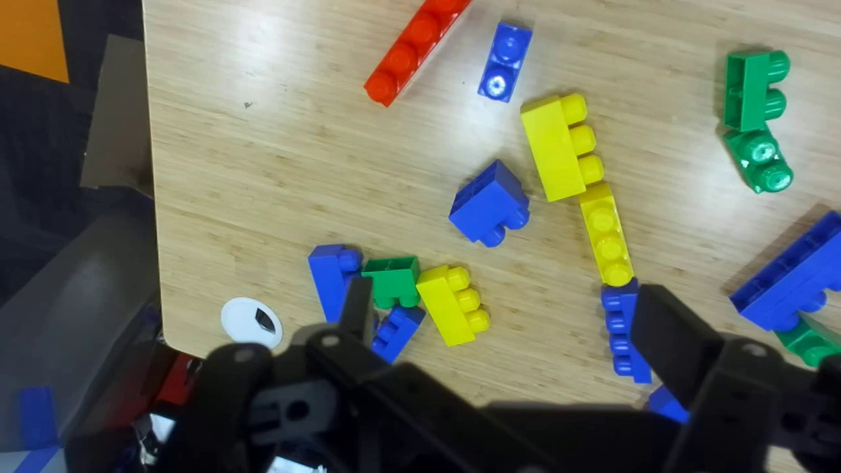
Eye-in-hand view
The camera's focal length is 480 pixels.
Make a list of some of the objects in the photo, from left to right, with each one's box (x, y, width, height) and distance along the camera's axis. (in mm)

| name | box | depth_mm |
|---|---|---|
| blue toy block | [18, 386, 40, 64] | 996 |
| blue toy block | [308, 244, 55, 79] | 597 |
| green toy block | [361, 257, 59, 52] | 580 |
| red toy block | [364, 0, 107, 107] | 425 |
| blue toy block | [372, 306, 54, 57] | 624 |
| yellow toy block | [417, 265, 72, 81] | 575 |
| blue toy block | [449, 160, 81, 87] | 468 |
| blue toy block | [478, 22, 55, 80] | 408 |
| yellow toy block | [521, 94, 83, 108] | 462 |
| yellow toy block | [579, 183, 55, 104] | 460 |
| green toy block | [723, 51, 67, 81] | 411 |
| green toy block | [724, 128, 70, 66] | 425 |
| blue toy block | [730, 211, 111, 121] | 473 |
| green toy block | [775, 315, 66, 52] | 487 |

